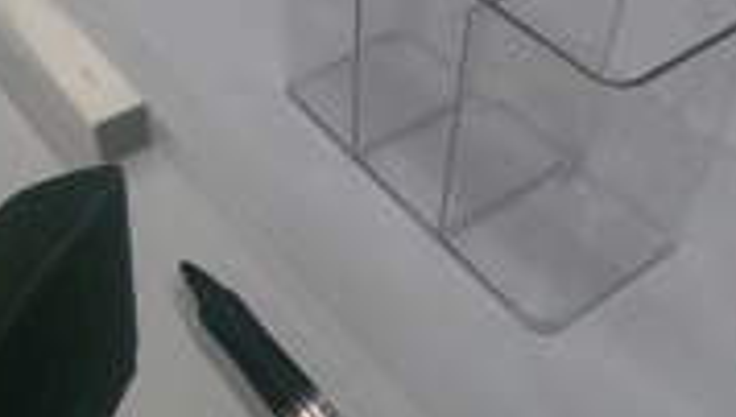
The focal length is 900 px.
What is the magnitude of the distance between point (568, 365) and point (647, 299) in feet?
0.111

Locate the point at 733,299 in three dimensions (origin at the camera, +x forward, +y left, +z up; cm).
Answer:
(25.2, -10.2, -2.5)

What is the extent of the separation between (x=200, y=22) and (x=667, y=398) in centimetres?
20.5

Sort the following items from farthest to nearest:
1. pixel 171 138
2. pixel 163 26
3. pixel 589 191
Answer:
pixel 163 26
pixel 171 138
pixel 589 191

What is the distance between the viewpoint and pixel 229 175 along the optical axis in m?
0.276

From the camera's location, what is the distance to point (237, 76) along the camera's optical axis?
0.308 metres

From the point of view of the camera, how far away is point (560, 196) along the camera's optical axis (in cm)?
20.4

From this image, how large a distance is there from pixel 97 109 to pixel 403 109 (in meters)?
0.092

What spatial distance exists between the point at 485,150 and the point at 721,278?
88 millimetres

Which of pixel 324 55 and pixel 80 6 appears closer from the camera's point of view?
pixel 324 55

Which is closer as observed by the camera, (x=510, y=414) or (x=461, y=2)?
(x=461, y=2)

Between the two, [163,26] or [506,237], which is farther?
[163,26]

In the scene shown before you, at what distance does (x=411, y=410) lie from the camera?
224 millimetres

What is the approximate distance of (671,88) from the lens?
7.41 inches

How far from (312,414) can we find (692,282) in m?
0.116

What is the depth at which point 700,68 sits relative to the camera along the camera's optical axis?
19.1 cm

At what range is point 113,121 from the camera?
26.4cm

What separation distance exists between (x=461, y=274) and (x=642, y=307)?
1.98 inches

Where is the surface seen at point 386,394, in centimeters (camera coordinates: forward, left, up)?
(22.6, -0.5, -4.6)

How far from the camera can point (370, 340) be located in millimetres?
237

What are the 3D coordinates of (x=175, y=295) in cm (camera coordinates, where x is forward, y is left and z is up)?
(24.4, 5.2, -2.3)

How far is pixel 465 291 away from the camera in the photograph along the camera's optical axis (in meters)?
0.250

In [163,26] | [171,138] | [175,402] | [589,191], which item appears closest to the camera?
[589,191]
